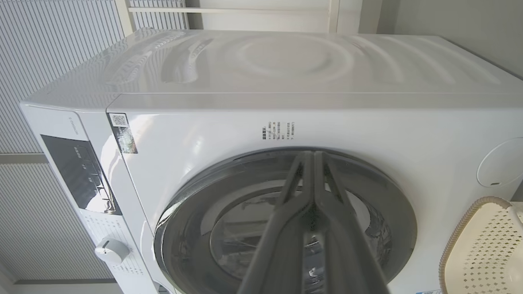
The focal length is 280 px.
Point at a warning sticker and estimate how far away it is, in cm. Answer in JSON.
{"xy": [279, 130], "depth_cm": 40.9}
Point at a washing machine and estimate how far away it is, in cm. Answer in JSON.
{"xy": [175, 125], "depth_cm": 39.4}
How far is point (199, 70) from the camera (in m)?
0.521
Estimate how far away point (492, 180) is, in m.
0.496
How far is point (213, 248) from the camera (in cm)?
54.7
